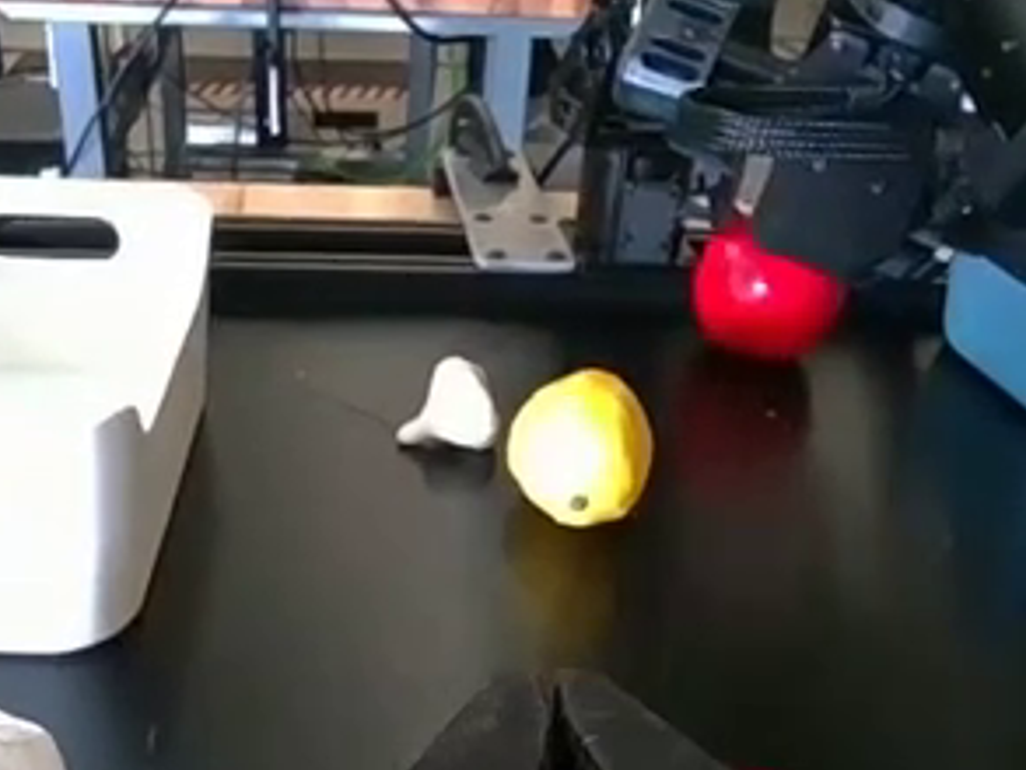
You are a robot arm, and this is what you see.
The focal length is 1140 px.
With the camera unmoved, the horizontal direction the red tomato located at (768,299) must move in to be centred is left.
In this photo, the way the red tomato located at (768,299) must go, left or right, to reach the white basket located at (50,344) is left.
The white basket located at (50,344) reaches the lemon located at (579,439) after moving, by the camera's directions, 0.211 metres to the right, 0.046 metres down and 0.078 metres back.
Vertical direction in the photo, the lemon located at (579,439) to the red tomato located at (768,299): up.
